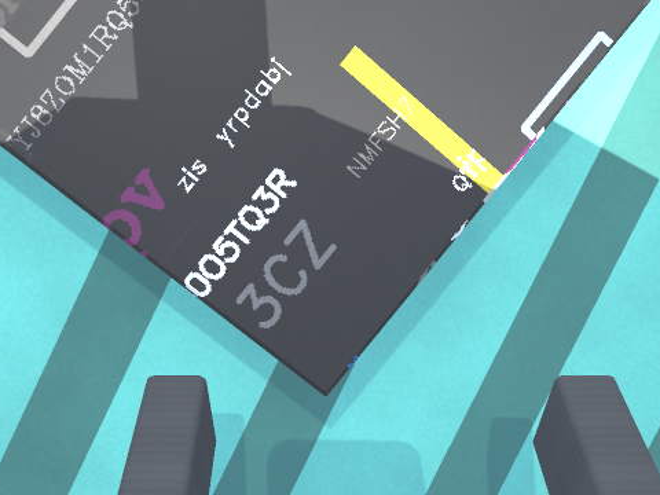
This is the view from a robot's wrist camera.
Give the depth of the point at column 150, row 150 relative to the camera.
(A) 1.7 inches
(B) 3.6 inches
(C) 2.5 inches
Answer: B
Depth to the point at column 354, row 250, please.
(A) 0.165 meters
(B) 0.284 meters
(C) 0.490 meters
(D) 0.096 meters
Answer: D
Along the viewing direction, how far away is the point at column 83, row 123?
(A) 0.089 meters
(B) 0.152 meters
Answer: A
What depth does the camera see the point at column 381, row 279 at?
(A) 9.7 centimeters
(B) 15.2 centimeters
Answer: A
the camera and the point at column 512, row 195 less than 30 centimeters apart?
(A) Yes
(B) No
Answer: A
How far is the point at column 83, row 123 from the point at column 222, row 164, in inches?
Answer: 0.8 inches
